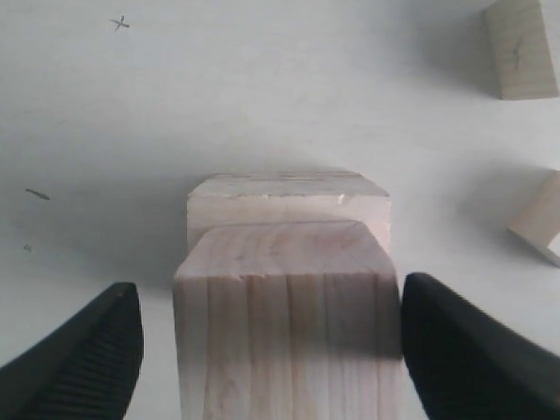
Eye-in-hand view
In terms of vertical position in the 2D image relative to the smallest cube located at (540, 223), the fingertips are further down.
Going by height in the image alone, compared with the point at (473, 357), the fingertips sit higher.
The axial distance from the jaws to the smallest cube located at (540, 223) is 108 millimeters.
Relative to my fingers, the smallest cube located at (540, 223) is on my right.
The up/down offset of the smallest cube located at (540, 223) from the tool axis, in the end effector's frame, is 26 millimeters down.
